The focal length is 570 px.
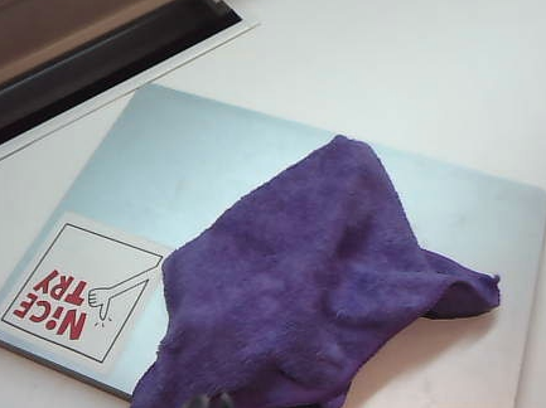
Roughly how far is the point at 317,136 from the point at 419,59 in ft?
0.446

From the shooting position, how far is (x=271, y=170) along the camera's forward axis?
1.377ft

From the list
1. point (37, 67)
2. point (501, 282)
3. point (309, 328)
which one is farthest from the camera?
point (37, 67)

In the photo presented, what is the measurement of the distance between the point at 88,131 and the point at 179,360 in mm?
243

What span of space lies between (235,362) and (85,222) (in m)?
0.168

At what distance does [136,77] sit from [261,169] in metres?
0.165

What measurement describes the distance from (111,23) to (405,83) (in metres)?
0.286

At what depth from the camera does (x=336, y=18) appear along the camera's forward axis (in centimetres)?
53.2

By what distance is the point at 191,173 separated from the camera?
1.382 feet

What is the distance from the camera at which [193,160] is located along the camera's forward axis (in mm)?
428

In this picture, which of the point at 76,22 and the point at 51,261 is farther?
the point at 76,22

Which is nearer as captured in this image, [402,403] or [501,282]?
[402,403]

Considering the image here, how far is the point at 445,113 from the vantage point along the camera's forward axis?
0.465 meters

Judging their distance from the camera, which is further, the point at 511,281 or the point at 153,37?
the point at 153,37

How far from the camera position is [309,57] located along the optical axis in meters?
0.508

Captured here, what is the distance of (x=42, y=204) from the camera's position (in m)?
0.439

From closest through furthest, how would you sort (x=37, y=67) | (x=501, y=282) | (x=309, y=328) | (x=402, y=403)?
1. (x=309, y=328)
2. (x=402, y=403)
3. (x=501, y=282)
4. (x=37, y=67)

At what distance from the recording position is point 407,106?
0.471 meters

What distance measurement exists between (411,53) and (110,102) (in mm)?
267

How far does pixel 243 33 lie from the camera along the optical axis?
52.9cm

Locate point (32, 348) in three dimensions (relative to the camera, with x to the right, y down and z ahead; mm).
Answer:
(-150, 90, 359)

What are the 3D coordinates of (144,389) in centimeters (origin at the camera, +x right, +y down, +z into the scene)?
(-7.3, 10.6, 32.9)

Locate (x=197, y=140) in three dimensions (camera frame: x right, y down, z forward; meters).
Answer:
(-0.058, -0.049, 0.437)
